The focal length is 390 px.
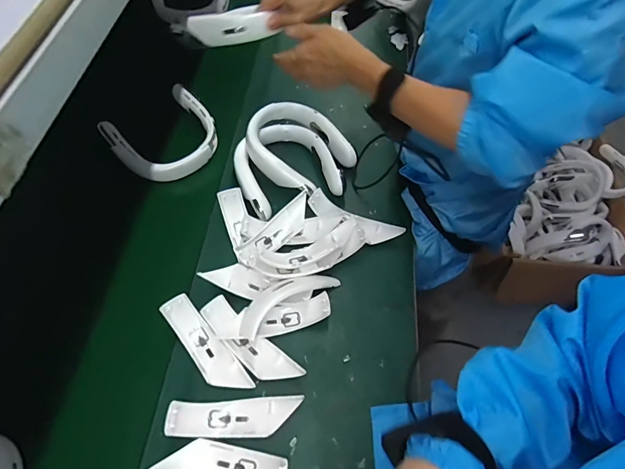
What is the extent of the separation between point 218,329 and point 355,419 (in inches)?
9.91

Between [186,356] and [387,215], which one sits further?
[387,215]

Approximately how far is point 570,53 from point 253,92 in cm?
73.0

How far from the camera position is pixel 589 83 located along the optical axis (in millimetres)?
347

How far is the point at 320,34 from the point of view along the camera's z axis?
532mm

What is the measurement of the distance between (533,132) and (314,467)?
515 mm

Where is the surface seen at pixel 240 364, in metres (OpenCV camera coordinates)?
(-0.108, 0.199, 0.603)

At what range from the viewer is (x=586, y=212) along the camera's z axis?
1.402 metres

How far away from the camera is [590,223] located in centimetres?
135.9

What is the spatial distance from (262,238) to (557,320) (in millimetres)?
495

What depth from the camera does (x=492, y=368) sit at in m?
0.318

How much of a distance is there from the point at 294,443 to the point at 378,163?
0.534m

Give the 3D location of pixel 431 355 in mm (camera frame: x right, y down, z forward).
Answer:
(314, 318, 992)

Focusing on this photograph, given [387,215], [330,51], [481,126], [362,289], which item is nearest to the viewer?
[481,126]

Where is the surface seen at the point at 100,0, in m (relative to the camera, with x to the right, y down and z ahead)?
(-0.194, -0.217, 0.375)

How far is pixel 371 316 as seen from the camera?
2.164 ft

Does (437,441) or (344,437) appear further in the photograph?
(344,437)

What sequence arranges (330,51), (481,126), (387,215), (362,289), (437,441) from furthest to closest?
(387,215) > (362,289) > (330,51) > (481,126) > (437,441)

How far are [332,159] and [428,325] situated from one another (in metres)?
0.520

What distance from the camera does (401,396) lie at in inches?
23.28

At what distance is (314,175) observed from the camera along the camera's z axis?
81.8cm

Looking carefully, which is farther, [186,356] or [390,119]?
[186,356]

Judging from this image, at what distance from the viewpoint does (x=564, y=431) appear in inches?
11.51
